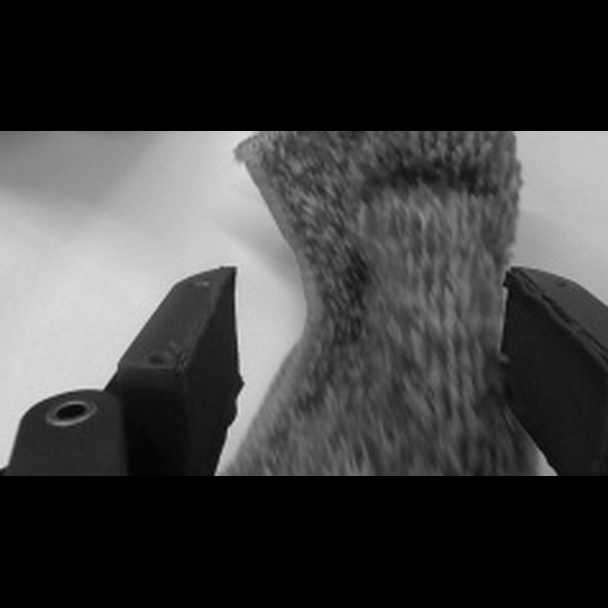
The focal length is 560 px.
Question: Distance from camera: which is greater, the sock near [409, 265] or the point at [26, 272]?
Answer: the point at [26, 272]

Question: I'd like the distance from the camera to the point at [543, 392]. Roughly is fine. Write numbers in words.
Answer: nine centimetres

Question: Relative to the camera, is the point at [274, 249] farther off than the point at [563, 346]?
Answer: yes

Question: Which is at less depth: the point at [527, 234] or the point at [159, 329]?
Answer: the point at [159, 329]

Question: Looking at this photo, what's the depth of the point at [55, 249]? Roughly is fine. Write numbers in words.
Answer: twenty-two centimetres

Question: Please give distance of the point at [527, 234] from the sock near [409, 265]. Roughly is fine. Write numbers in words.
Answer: eight centimetres

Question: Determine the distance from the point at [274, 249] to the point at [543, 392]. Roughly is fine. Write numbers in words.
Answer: twelve centimetres

